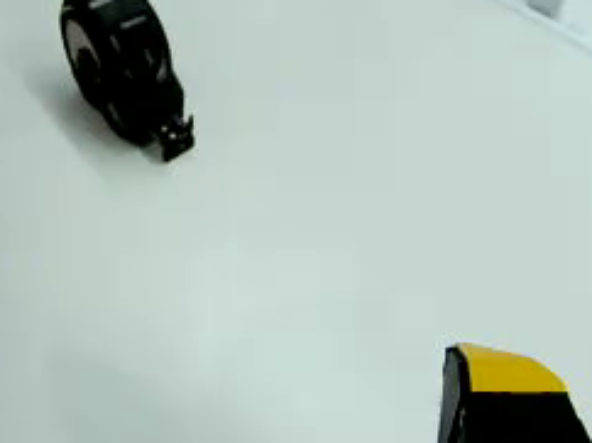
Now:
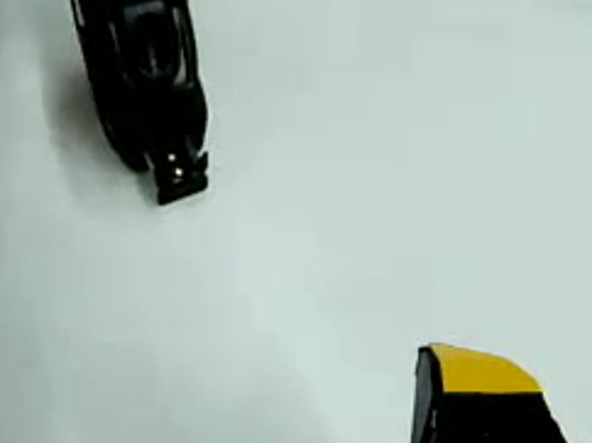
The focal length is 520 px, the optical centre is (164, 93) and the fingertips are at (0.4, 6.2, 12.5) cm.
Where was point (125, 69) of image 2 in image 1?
[127, 66]
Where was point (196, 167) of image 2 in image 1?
[185, 130]
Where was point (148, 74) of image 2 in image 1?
[144, 66]
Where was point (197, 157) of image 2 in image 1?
[184, 122]
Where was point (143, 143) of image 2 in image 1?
[144, 120]
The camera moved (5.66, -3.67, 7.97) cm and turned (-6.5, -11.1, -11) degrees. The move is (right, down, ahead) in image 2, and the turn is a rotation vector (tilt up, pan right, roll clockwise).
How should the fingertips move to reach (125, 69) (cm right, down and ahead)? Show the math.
Match in image 1: (127, 66)
Lens distortion: small
With the camera's turn undone = (127, 66) rotated by (6.5, 11.1, 11) degrees = (240, 9)
Shift in x = 240 - 125 = 115 px
Pixels from centre = 240 - 164 = 76 px
Depth = (focal length * move right - pixels from centre * move ahead) / shift = (520 * 5.66 - 76 * 7.97) / 115 = (2943.2 - 605.72) / 115 = 2337.48 / 115 = 20.3 cm
Right of the camera = (x - centre x) * depth / focal length = (125 - 164) * 20.3 / 520 = -1.5 cm
Down from the camera = (y - centre y) * depth / focal length = (69 - 93) * 20.3 / 520 = -0.9 cm
Offset = (right, down, depth) - fingertips = (-1.5, -0.9, 20.3) - (0.4, 6.2, 12.5) = (-1.9, -7.1, 7.8) cm
Between the fingers? no
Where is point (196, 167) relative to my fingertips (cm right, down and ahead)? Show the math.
Match in image 1: (185, 130)
Lens distortion: small
With the camera's turn undone = (185, 130) rotated by (6.5, 11.1, 11) degrees = (285, 85)
Shift in x = 285 - 196 = 89 px
Pixels from centre = 285 - 164 = 121 px
Depth = (focal length * move right - pixels from centre * move ahead) / shift = (520 * 5.66 - 121 * 7.97) / 89 = (2943.2 - 964.37) / 89 = 1978.83 / 89 = 22.2 cm
Right of the camera = (x - centre x) * depth / focal length = (196 - 164) * 22.2 / 520 = 1.4 cm
Down from the camera = (y - centre y) * depth / focal length = (167 - 93) * 22.2 / 520 = 3.2 cm
Offset = (right, down, depth) - fingertips = (1.4, 3.2, 22.2) - (0.4, 6.2, 12.5) = (1.0, -3.0, 9.7) cm
Between the fingers? no
